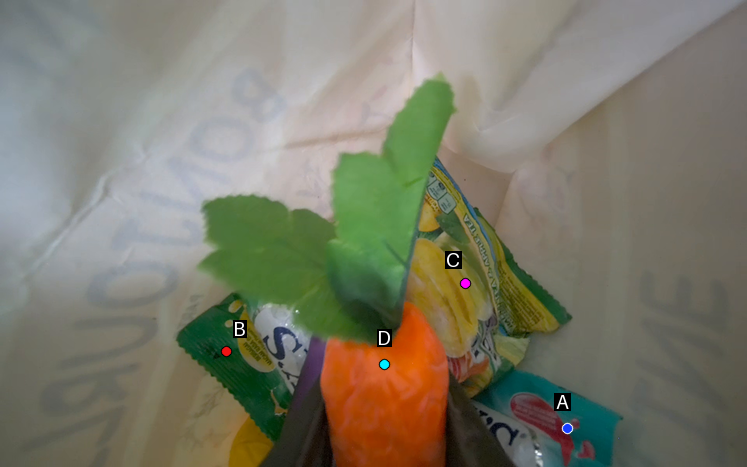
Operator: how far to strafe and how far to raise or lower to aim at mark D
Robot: Jog 0.1 cm right and 3.2 cm up.
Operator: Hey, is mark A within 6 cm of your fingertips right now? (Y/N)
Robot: N.
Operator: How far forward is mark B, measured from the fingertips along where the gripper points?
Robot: About 2.6 cm.
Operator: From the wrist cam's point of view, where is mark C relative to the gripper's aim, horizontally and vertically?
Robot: Move 4.2 cm right and 0.7 cm up.
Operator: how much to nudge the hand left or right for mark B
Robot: Estimate: 7.4 cm left.
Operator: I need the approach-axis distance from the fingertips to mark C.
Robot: Approx. 4.3 cm.
